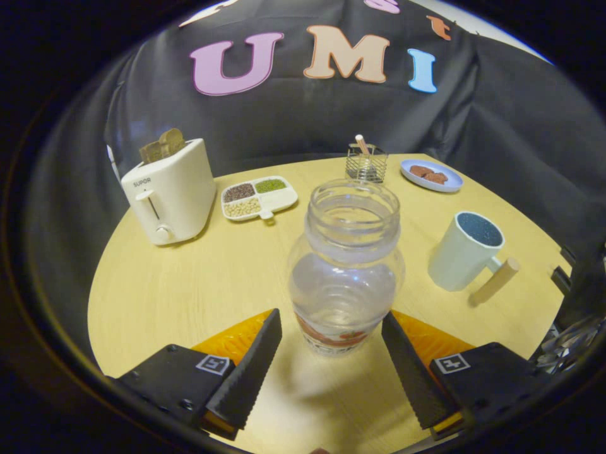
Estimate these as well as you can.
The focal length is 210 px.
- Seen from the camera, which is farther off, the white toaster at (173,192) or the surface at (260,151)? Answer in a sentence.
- The surface at (260,151) sits farther back.
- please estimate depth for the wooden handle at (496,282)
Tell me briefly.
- Depth: 15.1 cm.
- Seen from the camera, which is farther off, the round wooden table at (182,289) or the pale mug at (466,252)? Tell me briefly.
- Probably the round wooden table.
